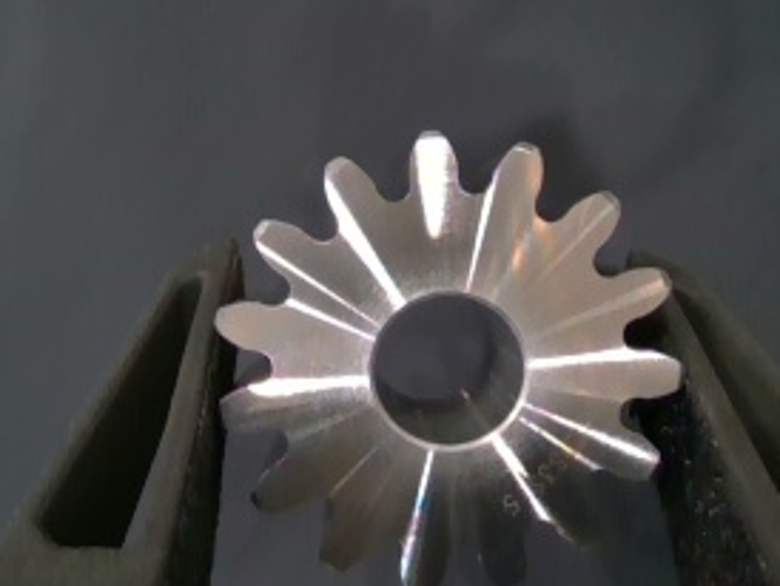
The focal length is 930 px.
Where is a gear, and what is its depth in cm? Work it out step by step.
Position in the image: (471, 459)
Opposite edges: (425, 135), (466, 534)
Size in the image = √((466 - 425)² + (534 - 135)²) = 401 px
Physical size ≈ 4.3 cm
Depth = focal length · physical size / size in the image = 930 · 4.3 / 401 = 10.0 cm
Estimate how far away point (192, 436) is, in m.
0.086
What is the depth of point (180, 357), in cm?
10.0
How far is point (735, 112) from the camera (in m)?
0.190
